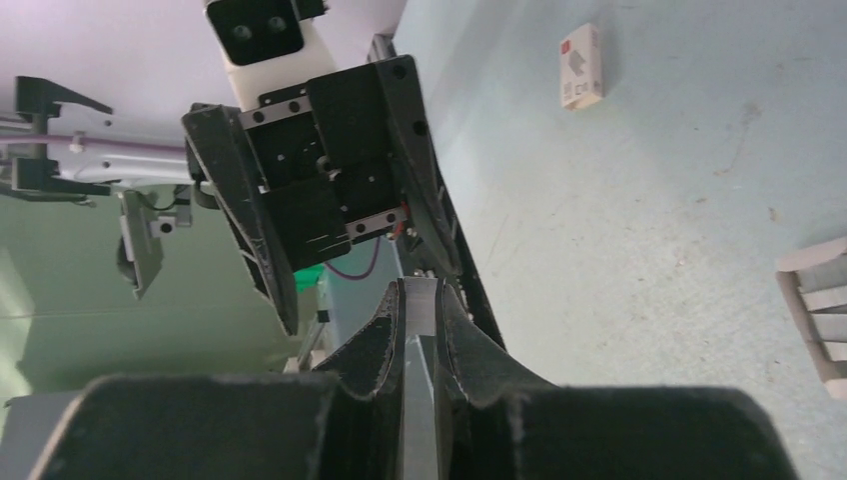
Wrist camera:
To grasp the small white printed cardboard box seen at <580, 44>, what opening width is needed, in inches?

1.2

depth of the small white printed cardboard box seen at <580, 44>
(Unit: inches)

12.4

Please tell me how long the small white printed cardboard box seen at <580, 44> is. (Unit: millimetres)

58

